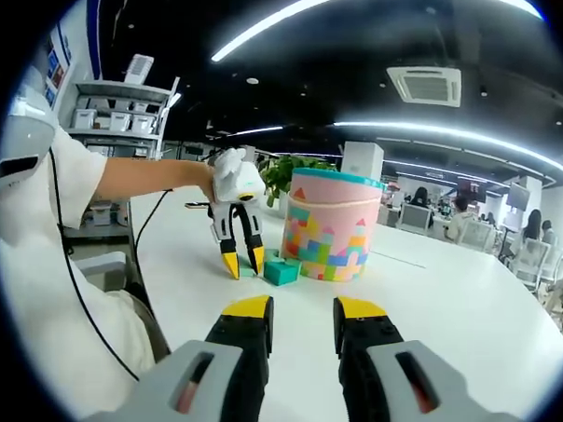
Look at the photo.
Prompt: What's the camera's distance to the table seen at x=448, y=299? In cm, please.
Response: approximately 25.9 centimeters

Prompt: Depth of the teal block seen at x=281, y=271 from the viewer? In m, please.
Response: approximately 0.317 meters

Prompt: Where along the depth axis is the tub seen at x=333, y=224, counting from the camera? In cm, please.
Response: approximately 33.5 centimeters

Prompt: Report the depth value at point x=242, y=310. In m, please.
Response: approximately 0.089 meters

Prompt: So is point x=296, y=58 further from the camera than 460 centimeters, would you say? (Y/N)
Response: N

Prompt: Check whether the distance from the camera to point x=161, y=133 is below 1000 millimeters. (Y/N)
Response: N

